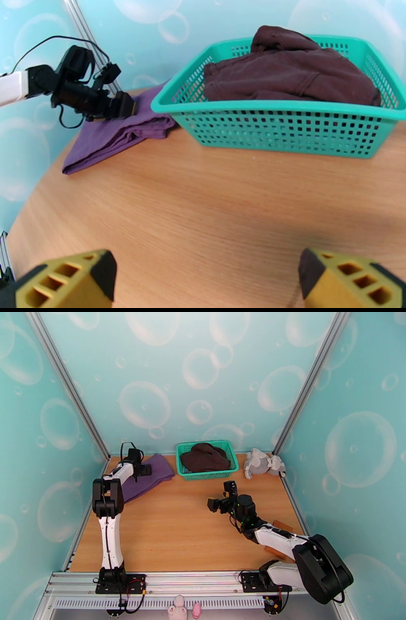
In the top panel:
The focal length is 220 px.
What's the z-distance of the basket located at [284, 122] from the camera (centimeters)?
I'd estimate 22.6 centimeters.

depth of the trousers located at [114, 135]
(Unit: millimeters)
Roughly 419 millimeters from the viewpoint.

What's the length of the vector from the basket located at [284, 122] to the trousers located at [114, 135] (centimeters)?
34.3 centimeters

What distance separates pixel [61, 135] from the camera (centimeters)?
I'd say 62.6 centimeters.

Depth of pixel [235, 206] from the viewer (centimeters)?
25.6 centimeters, roughly.

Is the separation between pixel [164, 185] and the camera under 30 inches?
Yes.

